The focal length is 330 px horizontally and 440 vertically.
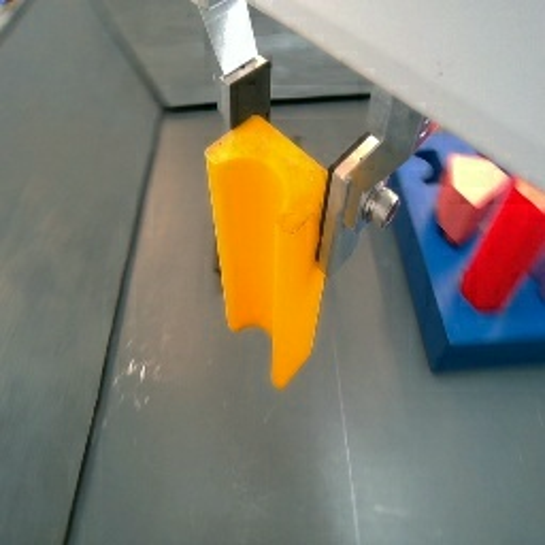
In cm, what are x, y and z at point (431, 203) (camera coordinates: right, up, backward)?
(18.9, 6.1, -38.0)

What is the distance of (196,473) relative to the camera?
1.013ft

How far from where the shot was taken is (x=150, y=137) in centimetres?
53.3

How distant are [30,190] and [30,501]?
0.24 meters

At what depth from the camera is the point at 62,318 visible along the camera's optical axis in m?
0.34

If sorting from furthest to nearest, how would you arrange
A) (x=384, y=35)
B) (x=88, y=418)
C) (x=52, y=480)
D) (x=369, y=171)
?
1. (x=88, y=418)
2. (x=52, y=480)
3. (x=369, y=171)
4. (x=384, y=35)

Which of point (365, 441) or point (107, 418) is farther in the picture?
point (107, 418)

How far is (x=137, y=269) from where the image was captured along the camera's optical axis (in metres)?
0.42

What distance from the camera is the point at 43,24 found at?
0.46m

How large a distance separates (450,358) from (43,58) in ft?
1.85

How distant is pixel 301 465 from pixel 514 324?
219 mm

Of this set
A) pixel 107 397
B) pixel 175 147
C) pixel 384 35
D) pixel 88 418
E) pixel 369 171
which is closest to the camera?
pixel 384 35

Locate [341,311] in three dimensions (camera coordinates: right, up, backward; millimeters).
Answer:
(86, -32, -379)

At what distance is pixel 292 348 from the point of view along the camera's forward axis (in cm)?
17.1

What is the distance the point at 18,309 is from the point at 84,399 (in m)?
0.09

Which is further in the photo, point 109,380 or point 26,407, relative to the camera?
point 109,380

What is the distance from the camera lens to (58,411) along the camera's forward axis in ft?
1.02

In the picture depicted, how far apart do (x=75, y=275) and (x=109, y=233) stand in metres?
0.07

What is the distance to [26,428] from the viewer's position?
0.29 meters

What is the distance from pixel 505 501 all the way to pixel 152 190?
48.9 centimetres

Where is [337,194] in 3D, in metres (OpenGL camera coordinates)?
(0.024, 0.020, -0.111)

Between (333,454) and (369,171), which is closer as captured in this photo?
(369,171)

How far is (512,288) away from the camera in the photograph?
0.29 m
